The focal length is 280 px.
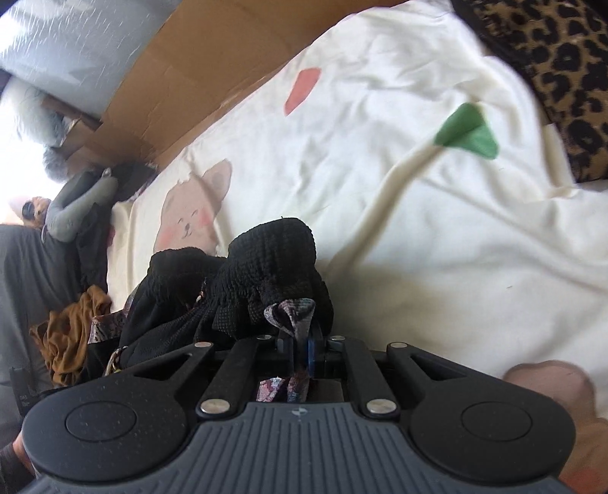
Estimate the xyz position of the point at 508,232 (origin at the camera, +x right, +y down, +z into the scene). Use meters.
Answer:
(0.115, -0.016, 0.125)

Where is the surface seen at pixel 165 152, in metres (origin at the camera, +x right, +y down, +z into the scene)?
(-0.374, -0.299, 0.675)

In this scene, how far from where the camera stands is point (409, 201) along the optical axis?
0.177 metres

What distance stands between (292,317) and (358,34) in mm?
335

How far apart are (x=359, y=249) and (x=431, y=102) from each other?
130 millimetres

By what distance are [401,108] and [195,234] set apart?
288mm

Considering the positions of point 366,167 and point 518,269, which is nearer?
point 518,269

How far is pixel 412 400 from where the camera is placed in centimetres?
6.3

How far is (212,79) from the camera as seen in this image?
0.446m

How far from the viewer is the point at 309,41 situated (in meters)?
0.352

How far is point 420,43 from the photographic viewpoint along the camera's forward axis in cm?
20.0

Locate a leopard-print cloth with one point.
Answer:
(551, 76)

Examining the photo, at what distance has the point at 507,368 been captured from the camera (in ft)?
0.355

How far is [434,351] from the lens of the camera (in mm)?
141

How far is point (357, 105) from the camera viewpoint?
232 millimetres

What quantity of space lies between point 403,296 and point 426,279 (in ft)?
0.057

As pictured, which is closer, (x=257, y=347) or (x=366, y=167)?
(x=257, y=347)

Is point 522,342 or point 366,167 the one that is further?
point 366,167
